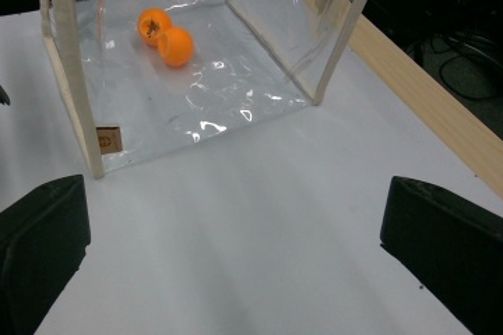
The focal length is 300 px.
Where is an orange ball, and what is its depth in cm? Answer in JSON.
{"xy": [175, 39], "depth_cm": 33.1}
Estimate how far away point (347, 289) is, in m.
0.239
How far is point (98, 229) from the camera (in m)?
0.249
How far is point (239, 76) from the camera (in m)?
0.352
